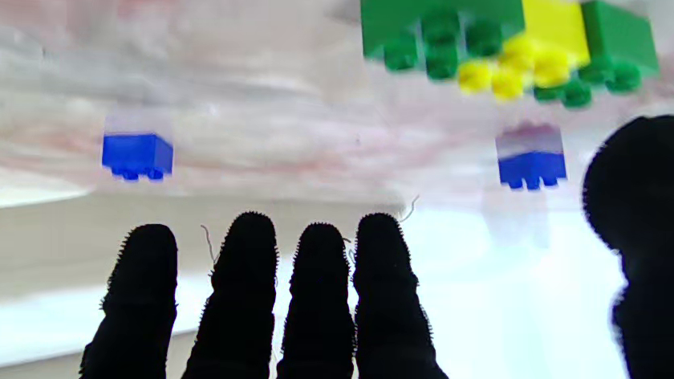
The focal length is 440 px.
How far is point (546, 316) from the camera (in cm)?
58.6
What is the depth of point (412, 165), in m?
0.35
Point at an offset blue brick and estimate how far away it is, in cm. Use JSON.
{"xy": [135, 152], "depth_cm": 25.8}
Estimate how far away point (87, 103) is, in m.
0.21
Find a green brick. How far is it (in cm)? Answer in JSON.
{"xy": [445, 4], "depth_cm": 11.2}
